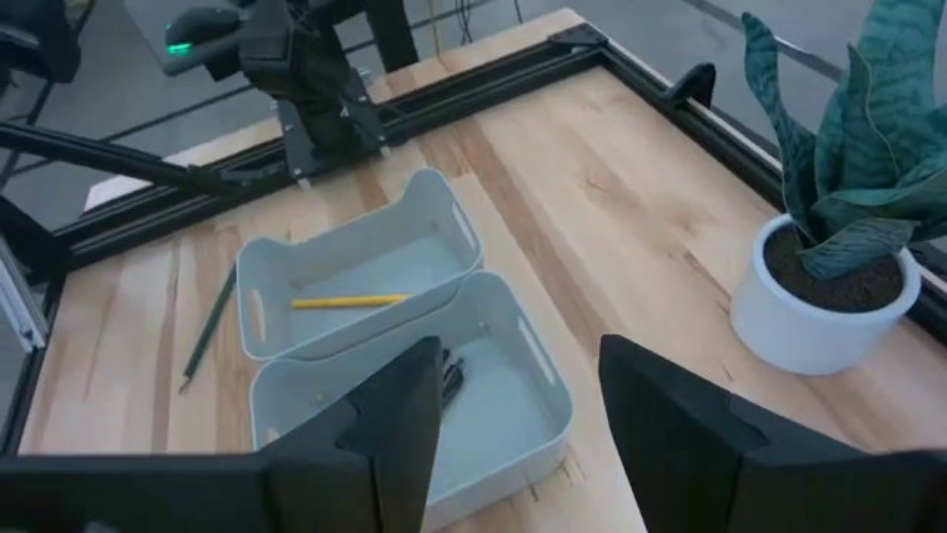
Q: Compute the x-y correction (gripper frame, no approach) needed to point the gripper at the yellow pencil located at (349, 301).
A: left by 5.1 inches / down by 5.3 inches
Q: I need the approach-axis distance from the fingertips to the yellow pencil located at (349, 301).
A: approx. 12.8 inches
